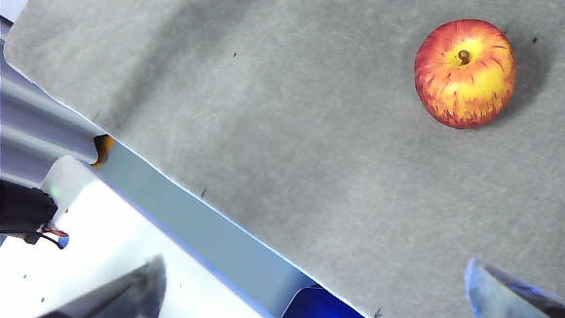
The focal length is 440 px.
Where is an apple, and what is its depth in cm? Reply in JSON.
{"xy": [466, 72], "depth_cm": 29.7}
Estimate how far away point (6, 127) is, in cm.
136.1
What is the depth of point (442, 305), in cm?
32.2
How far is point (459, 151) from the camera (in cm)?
35.0
